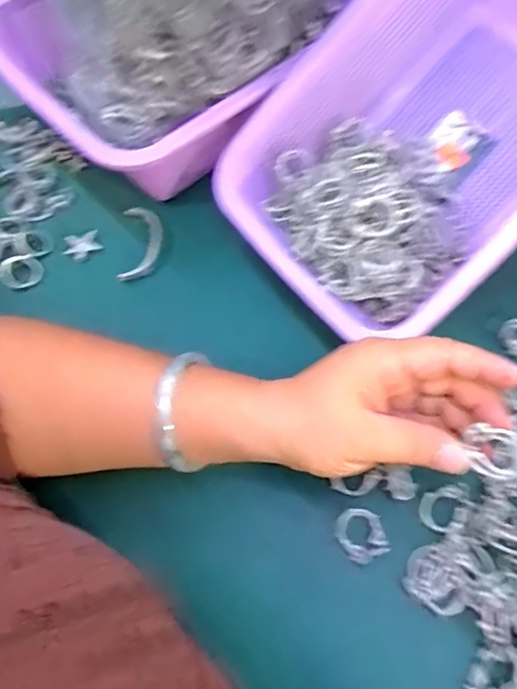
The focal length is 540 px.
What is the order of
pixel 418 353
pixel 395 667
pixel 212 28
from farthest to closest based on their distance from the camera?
pixel 212 28, pixel 395 667, pixel 418 353

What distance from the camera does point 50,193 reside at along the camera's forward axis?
0.458m

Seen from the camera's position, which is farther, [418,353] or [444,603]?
[444,603]

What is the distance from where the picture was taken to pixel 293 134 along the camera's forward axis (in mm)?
388

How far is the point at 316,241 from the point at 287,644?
0.237 meters

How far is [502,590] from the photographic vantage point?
28.5 centimetres

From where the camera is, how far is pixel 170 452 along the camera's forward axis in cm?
30.1

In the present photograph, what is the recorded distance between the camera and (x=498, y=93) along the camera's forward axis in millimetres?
370

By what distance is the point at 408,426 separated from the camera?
0.260 metres

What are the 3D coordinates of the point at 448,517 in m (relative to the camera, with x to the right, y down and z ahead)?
(0.116, 0.105, 0.316)

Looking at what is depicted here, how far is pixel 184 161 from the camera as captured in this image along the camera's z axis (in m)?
0.395

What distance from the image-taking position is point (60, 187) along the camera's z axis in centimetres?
45.9

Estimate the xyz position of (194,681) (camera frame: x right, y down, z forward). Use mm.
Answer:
(-27, 152, 251)

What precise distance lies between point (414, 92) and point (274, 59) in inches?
4.19

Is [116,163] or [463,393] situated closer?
[463,393]

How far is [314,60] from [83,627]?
0.356 meters

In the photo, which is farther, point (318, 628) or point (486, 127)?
point (486, 127)

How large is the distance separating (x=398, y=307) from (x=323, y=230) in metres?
0.071

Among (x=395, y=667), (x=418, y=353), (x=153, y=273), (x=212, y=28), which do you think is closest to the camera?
(x=418, y=353)

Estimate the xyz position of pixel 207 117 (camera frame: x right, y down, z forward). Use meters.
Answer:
(-0.032, -0.155, 0.373)

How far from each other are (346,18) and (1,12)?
0.273 metres

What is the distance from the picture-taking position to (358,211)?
1.086ft

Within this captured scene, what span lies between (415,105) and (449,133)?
34mm
